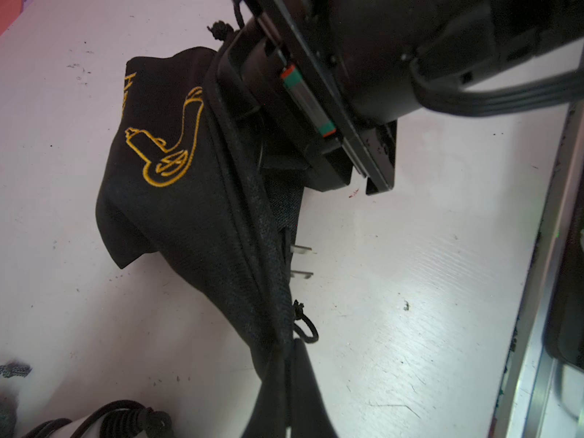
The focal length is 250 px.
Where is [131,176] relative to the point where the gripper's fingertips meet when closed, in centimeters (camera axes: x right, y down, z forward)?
(-8.3, -7.0, 3.1)

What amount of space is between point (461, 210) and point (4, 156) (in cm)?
50.2

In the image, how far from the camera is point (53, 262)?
0.791ft

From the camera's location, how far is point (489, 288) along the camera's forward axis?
20.4cm

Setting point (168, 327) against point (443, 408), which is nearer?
point (443, 408)

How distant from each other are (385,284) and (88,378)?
10.44 inches

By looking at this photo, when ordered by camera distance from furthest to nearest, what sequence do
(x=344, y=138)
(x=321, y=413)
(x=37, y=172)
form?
(x=37, y=172) > (x=344, y=138) > (x=321, y=413)

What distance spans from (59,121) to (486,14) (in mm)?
408

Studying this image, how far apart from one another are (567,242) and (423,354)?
0.15 m

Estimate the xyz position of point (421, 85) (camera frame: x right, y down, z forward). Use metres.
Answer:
(0.040, -0.039, 0.077)

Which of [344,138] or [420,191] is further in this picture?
[420,191]

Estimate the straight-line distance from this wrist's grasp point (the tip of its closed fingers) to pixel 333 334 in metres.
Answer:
0.12

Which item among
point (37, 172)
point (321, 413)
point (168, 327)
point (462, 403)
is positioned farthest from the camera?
point (37, 172)

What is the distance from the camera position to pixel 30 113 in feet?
0.98

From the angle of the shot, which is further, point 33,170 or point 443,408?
point 33,170

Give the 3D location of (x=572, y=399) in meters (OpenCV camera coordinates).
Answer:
(0.200, 0.121, 0.182)

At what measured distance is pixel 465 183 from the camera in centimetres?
22.9

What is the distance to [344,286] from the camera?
0.21 metres

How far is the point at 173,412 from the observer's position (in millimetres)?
197

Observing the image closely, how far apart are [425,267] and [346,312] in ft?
0.25

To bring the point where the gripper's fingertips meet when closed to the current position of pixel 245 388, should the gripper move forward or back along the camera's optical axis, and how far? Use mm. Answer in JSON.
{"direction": "forward", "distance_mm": 101}

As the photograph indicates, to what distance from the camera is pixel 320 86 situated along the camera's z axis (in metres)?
0.09

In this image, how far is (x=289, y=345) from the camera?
0.288 ft

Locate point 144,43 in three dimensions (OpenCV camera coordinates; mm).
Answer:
(-194, -216, 314)

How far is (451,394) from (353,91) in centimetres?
21.3

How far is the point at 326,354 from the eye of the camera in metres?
0.20

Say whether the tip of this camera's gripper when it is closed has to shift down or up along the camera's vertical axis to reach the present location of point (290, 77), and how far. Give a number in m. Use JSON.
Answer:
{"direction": "up", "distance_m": 0.099}
